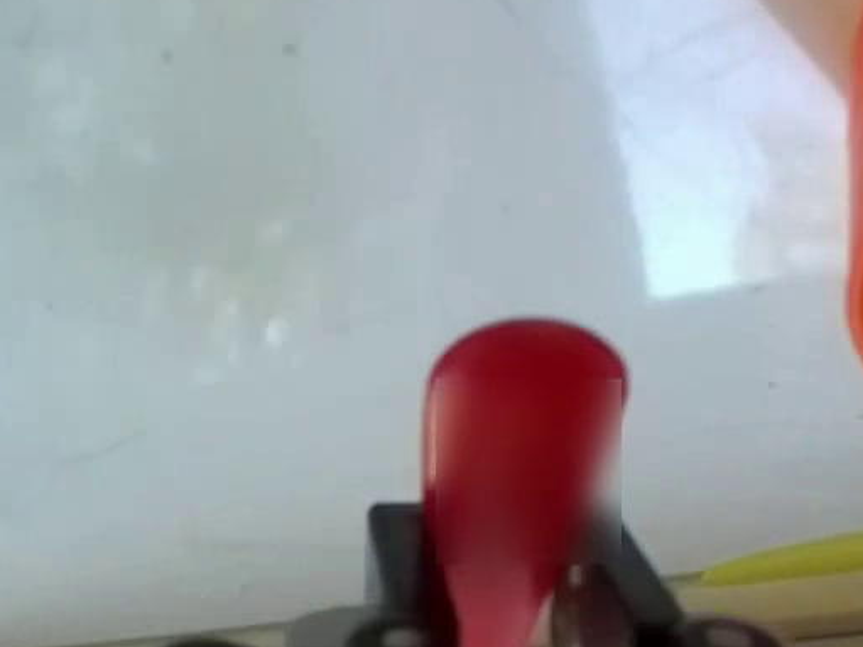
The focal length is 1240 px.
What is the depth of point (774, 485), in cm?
31.8
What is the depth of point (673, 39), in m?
0.197
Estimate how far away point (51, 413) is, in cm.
29.2
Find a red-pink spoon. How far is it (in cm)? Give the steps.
Pixel: (522, 460)
Opposite edges: (422, 500), (582, 529)
Apparent span = sqrt((582 - 422)^2 + (529 - 500)^2) = 163 px
Real span: about 2.0 cm
Distance = focal length * real span / apparent span = 1240 * 2.0 / 163 = 15.2 cm
